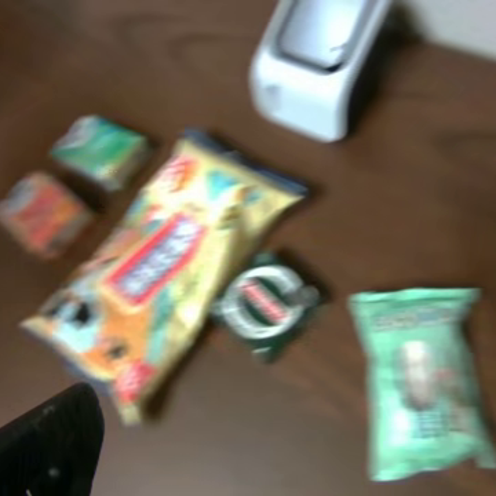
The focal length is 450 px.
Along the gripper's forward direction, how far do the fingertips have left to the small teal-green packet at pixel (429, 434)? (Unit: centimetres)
13 cm
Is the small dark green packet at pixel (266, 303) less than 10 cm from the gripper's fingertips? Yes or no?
No
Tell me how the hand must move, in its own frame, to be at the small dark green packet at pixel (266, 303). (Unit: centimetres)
Left: 4 cm, down: 11 cm, forward: 21 cm
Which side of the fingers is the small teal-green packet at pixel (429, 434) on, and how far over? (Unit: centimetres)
Right: 7 cm
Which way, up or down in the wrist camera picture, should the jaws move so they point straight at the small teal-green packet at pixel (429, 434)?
Down
